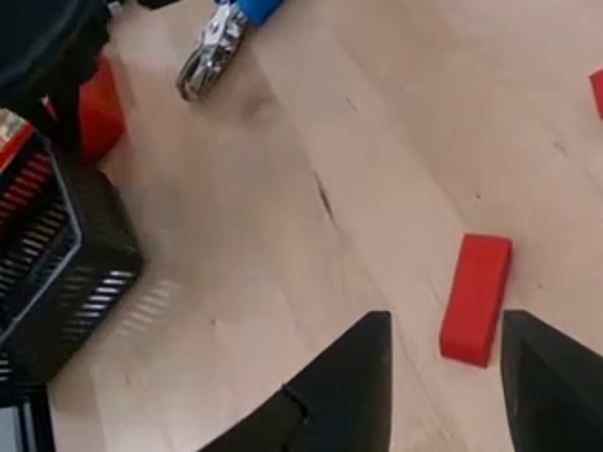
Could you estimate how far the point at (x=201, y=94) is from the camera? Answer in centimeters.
40.3 centimeters.

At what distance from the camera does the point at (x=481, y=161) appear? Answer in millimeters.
258 millimeters.

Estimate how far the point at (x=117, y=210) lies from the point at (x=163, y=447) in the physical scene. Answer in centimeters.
15.2 centimeters.

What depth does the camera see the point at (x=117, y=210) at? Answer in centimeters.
40.9 centimeters.

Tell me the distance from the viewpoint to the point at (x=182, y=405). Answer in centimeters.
33.2 centimeters.

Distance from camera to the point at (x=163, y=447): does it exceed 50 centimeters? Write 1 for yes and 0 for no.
0

